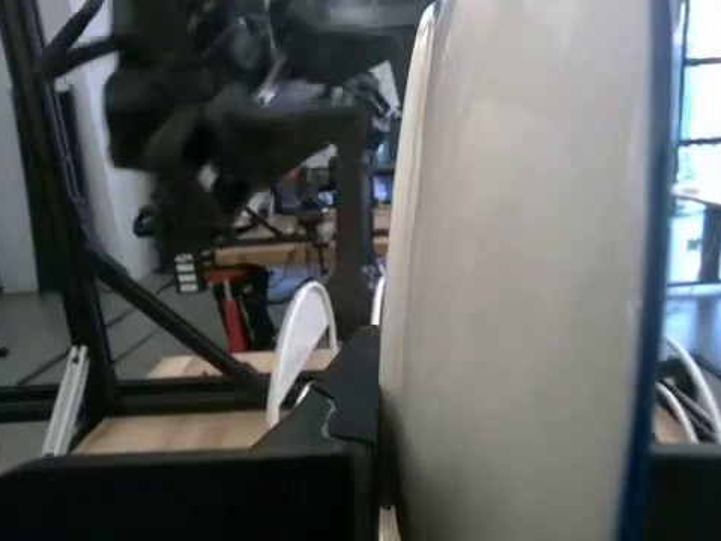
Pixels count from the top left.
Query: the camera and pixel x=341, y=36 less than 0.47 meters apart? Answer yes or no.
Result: Yes
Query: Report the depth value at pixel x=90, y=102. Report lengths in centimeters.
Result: Close to 392.5 centimeters.
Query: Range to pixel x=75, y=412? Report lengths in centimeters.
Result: It's about 60.9 centimeters away.
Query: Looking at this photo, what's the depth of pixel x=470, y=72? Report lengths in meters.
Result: Somewhere near 0.064 meters.
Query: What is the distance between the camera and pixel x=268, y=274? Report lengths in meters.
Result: 2.021 meters or so.
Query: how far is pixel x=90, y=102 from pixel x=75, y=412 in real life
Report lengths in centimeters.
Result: roughly 407.3 centimeters
